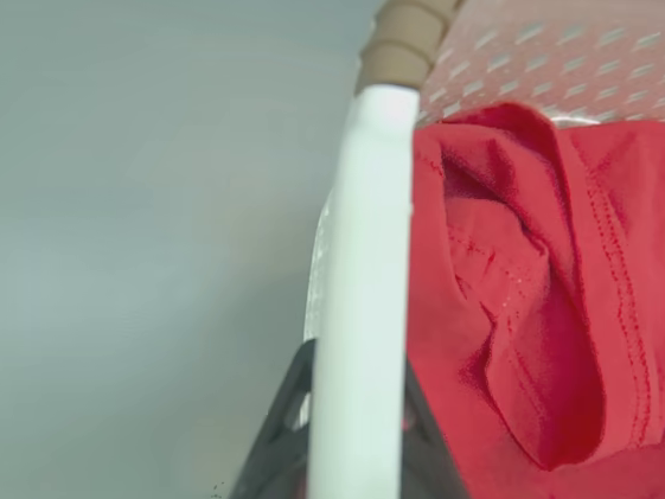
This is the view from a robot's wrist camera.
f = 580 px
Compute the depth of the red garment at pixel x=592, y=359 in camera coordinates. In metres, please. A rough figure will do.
0.17 metres
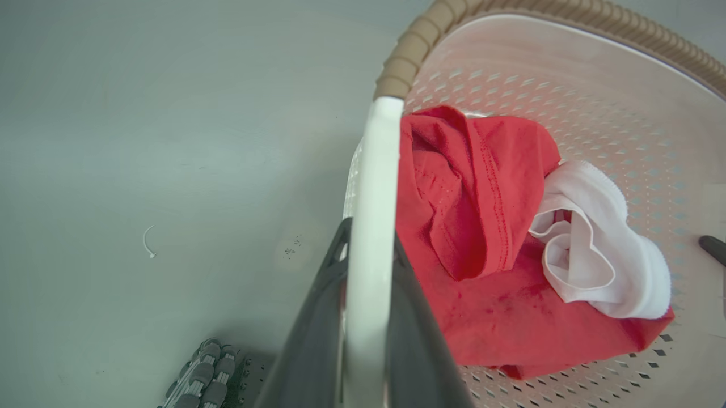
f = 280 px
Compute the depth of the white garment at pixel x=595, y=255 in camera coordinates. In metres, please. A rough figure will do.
0.18 metres
